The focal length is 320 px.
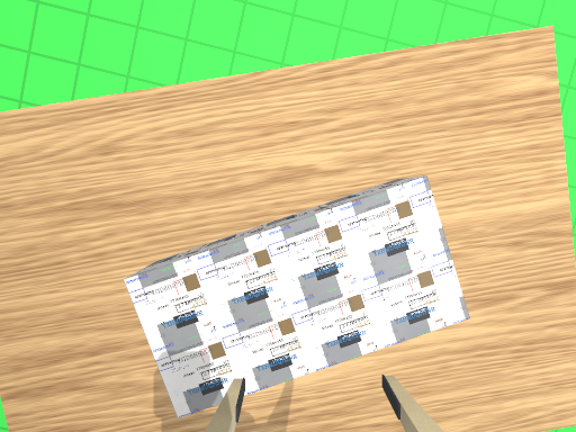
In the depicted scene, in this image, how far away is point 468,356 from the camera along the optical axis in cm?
32.9

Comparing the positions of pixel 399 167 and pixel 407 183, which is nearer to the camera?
pixel 407 183

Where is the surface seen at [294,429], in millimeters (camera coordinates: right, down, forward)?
(6, 222, 330)

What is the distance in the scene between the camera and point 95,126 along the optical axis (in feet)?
0.991

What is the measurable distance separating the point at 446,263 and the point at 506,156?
14.8 cm

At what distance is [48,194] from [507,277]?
46.4 cm

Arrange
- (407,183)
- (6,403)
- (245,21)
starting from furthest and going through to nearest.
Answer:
1. (6,403)
2. (245,21)
3. (407,183)

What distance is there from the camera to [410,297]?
0.252 metres

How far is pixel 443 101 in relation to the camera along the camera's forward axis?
0.309 metres

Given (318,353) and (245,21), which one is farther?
(245,21)

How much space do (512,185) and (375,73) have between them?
0.177 meters

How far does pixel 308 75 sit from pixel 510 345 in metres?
0.344

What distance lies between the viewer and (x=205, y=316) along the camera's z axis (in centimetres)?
24.9

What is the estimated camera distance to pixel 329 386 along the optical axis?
0.327 metres

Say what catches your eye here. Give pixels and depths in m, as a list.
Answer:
- box (298,294): 0.250 m

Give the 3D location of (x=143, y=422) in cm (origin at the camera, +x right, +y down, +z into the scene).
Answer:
(-14.9, 21.2, 32.5)

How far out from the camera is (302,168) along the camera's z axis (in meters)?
0.310

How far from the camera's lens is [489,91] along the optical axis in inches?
12.19
